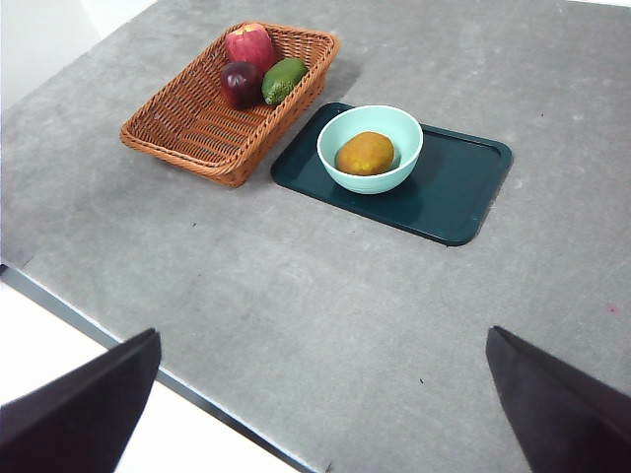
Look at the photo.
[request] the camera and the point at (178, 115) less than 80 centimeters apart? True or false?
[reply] true
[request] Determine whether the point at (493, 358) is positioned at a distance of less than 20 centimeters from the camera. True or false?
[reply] true
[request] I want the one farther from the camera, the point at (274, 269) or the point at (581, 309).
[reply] the point at (274, 269)
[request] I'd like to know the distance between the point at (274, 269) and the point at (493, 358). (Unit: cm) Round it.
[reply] 38 centimeters
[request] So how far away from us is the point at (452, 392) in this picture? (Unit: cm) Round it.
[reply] 39 centimeters
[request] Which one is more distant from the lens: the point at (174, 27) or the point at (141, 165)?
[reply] the point at (174, 27)
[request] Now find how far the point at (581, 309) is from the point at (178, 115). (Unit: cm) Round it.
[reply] 55 centimeters
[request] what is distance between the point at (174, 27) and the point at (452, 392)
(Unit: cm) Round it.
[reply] 82 centimeters
